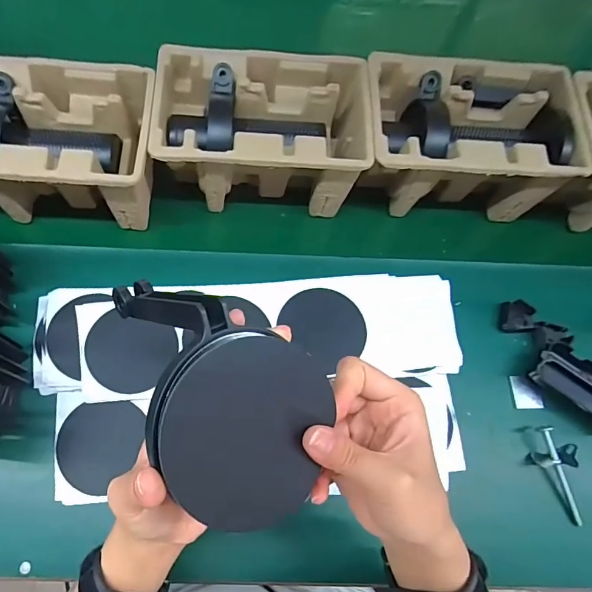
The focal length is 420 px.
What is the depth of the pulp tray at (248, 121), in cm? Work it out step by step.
Opposite edges: (150, 131), (372, 131)
Actual size ≈ 25.2 cm
Size in pixels = 372 - 150 = 222 px
Distance from the camera = focal length * actual size / size in pixels = 420 * 25.2 / 222 = 47.7 cm
